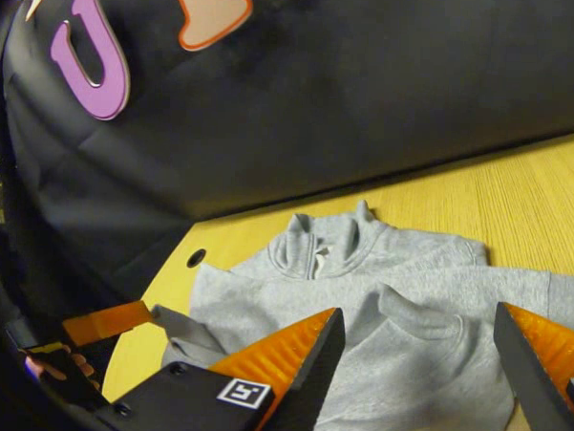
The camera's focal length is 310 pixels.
what depth is pixel (464, 394) at
Use a full sentence. The distance from the camera to pixel (464, 394) comes out to 15.1 cm.
Tell me which of pixel (371, 95) and pixel (468, 21) sits nearer to the lens. Use a full sentence. In this photo, of pixel (371, 95) and pixel (468, 21), the one closer to the camera is pixel (468, 21).
Estimate the camera's range to pixel (452, 386). Use a full sentence. The camera sees pixel (452, 386) at a depth of 16.1 cm.
camera to pixel (556, 72) distance pls
Use a full sentence. In this image, the depth of pixel (556, 72) is roughly 22.5 cm.
